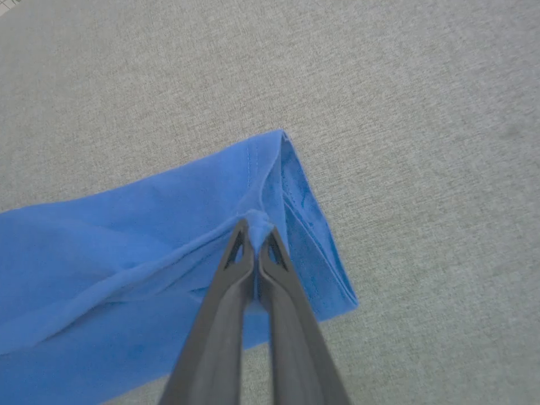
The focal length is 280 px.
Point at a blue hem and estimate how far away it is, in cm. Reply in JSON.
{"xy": [279, 185], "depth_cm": 12.6}
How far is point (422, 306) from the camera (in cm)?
13.0
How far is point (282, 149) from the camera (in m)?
0.141
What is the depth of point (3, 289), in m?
0.169
